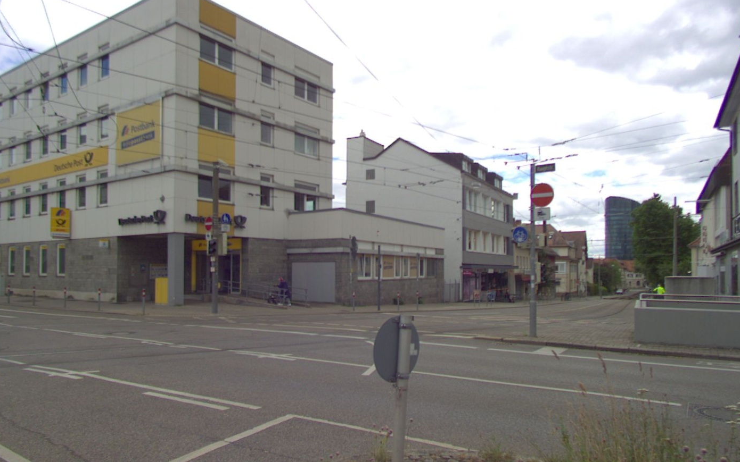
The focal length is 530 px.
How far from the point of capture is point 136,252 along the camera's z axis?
27713 millimetres

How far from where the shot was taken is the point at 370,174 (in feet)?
172

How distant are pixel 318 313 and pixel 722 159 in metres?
28.6

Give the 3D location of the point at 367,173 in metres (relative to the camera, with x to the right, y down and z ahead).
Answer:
(-0.30, -5.53, 52.65)

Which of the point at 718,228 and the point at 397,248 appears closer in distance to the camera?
the point at 397,248

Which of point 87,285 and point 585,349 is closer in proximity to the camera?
point 585,349

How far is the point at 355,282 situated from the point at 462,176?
847 inches

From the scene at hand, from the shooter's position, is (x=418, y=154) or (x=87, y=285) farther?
(x=418, y=154)

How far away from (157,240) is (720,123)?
3042 cm

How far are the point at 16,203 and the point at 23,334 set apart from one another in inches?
1000

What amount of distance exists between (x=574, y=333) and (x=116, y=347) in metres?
11.3

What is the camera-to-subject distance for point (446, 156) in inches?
2014

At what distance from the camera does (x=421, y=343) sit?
12.0 meters

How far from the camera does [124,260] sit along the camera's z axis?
27050 mm

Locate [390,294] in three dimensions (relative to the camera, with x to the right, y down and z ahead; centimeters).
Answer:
(127, 396, 3391)

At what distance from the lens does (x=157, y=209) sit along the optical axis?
25025mm

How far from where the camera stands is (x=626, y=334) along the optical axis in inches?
563

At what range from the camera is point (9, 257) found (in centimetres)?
3417

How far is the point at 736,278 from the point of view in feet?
90.5

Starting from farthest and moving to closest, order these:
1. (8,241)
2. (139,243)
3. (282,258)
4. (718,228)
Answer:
(718,228), (8,241), (282,258), (139,243)

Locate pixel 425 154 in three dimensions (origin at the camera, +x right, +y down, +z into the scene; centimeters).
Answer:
(502, -683, 4988)

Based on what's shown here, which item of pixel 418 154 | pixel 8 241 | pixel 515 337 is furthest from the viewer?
pixel 418 154

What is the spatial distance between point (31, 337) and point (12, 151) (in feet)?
94.2
